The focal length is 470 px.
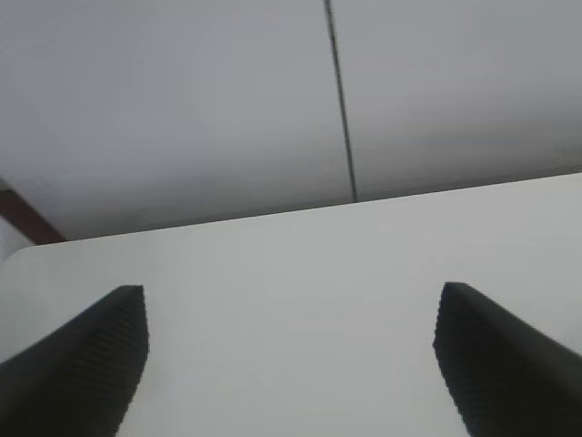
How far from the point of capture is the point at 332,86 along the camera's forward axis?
493 mm

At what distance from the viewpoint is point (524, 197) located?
1.498 feet

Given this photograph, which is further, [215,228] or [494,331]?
[215,228]

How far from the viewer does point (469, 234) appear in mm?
440

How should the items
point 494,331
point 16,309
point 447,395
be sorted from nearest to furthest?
point 494,331, point 447,395, point 16,309

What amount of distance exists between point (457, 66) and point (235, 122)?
0.242m

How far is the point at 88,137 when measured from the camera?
54.6cm

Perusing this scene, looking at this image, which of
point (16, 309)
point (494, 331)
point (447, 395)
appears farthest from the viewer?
point (16, 309)

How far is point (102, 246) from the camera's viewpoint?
1.768 ft

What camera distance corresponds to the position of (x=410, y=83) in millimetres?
492

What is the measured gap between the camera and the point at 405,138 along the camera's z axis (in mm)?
560

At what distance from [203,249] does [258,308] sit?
102 millimetres

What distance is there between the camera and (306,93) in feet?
1.635

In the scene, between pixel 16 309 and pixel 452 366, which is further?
pixel 16 309

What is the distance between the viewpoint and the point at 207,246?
1.652 feet

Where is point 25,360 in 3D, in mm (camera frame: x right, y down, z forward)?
(-48, 27, 84)

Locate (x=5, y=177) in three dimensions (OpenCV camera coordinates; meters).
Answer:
(-0.376, -0.036, 0.609)

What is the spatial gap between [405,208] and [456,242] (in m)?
0.064

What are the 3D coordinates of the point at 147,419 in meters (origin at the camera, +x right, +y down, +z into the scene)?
(-0.125, 0.180, 0.397)

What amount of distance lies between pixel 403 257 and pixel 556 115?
0.263 m

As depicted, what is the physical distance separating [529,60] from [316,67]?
0.701ft

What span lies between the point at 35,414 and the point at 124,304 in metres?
0.036
